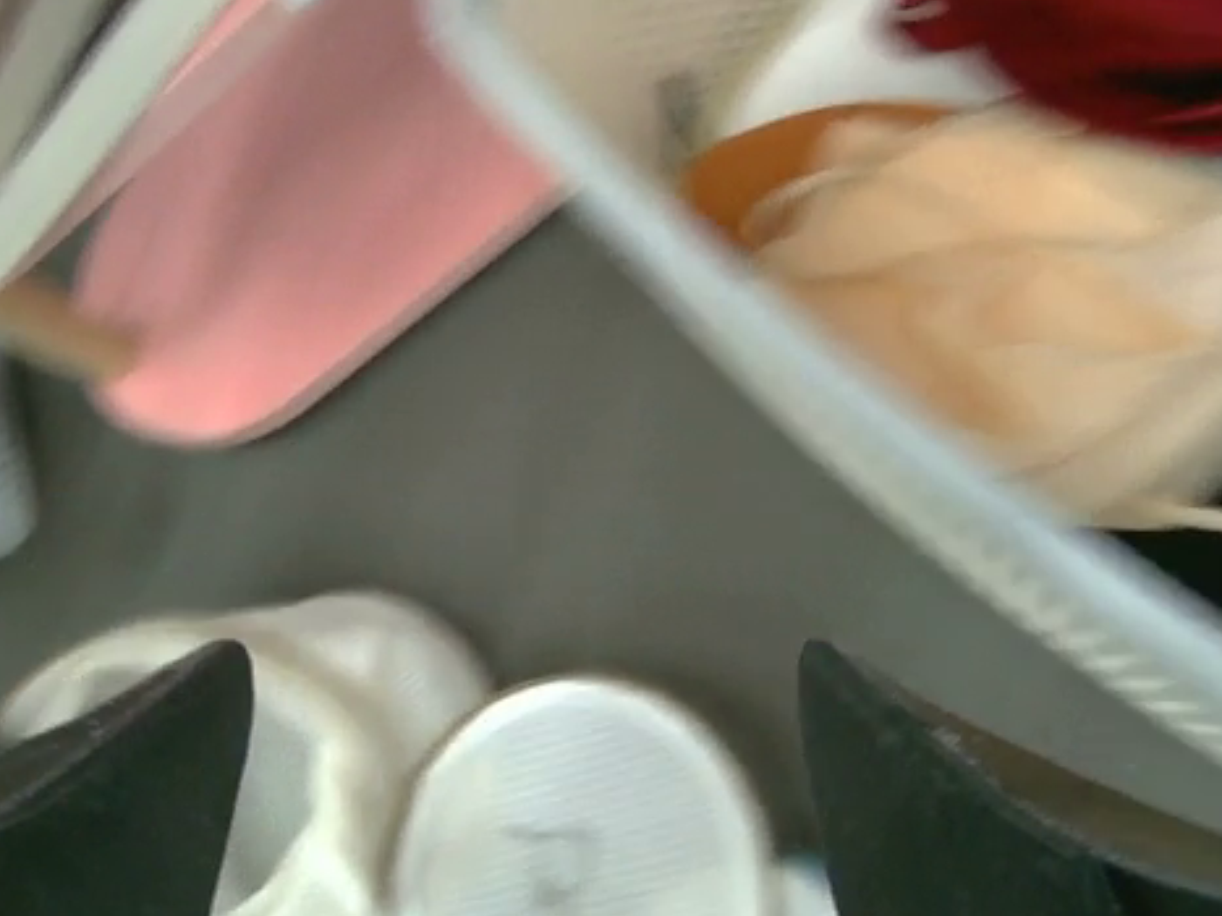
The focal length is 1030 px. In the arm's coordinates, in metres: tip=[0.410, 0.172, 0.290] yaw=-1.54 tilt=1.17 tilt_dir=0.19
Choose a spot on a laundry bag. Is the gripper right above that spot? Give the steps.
Laundry bag: pixel (611, 14)
Where the gripper would land: (773, 749)
Error right in the image ~ -0.024 m
Error up in the image ~ 0.236 m
Image right, in the arm's axes = (cos(yaw), sin(yaw)) = (cos(-1.54), sin(-1.54)) = (0.031, -1.000)
Image up, in the arm's axes = (-sin(yaw), cos(yaw)) = (1.000, 0.031)
Move = error right * image right + error up * image up = -0.024 * (0.031, -1.000) + 0.236 * (1.000, 0.031) = (0.235, 0.031) m
Goal = tip + move = (0.410, 0.172) + (0.235, 0.031) = (0.645, 0.203) m
Distance to move = sqrt(0.235**2 + 0.031**2) = 0.237 m
Lined up (within 0.02 m)? 0.237 >= 0.02, so no
